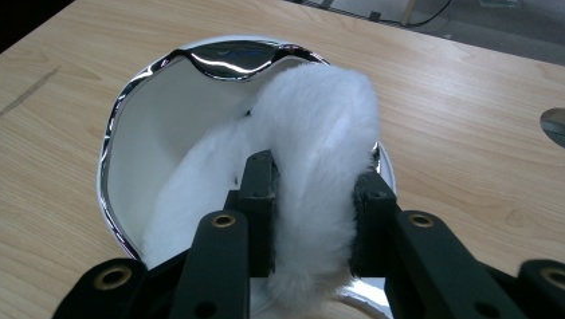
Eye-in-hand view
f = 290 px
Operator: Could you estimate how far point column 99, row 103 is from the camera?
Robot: About 27.1 centimeters
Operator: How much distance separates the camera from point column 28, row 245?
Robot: About 20.3 centimeters
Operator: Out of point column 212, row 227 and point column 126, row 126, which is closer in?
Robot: Point column 212, row 227
